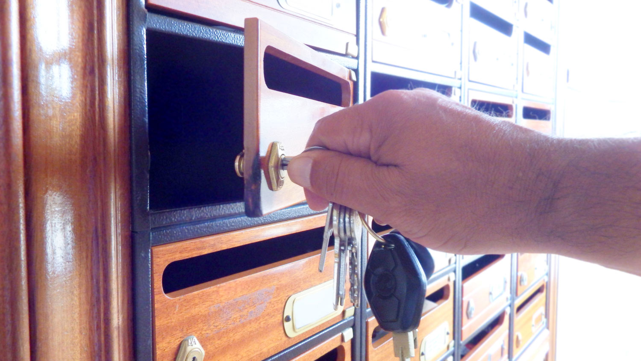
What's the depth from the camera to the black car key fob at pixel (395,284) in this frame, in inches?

approximately 8.8 inches

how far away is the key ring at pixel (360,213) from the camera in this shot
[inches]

approximately 8.4 inches

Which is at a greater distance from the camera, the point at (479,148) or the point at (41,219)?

the point at (479,148)

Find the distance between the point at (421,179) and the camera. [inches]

approximately 8.0 inches

